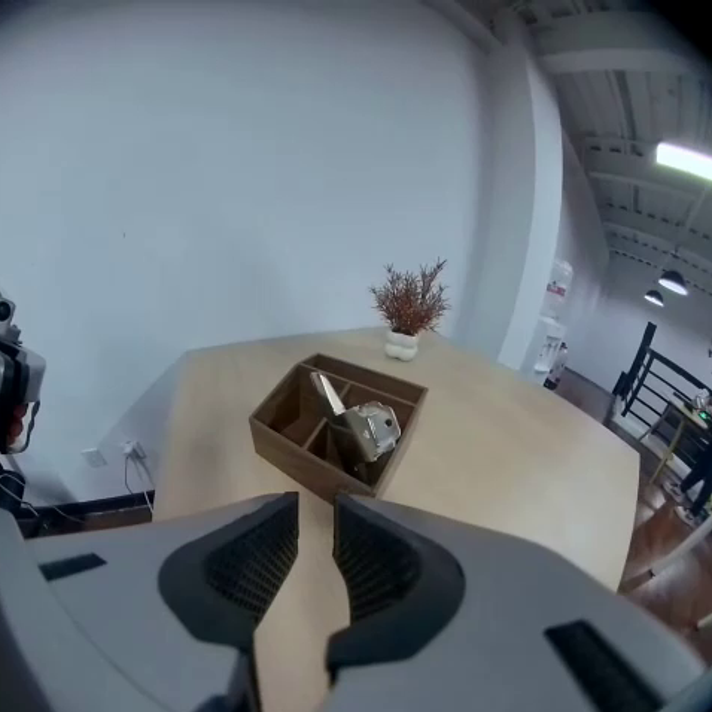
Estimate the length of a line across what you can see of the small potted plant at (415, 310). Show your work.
Physical span ≈ 16.8 cm
Opposite edges: (381, 314), (447, 307)
Span in the image = sqrt((447 - 381)^2 + (314 - 307)^2) = 66 px
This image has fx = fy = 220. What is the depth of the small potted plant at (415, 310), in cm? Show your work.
Depth = focal length * physical span / span in the image = 220 * 16.8 / 66 = 56.0 cm
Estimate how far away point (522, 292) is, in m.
0.783
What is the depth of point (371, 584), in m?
0.075
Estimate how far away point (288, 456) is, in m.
0.268
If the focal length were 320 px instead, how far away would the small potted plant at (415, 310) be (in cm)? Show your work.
Depth = focal length * physical span / span in the image = 320 * 16.8 / 66 = 81.5 cm
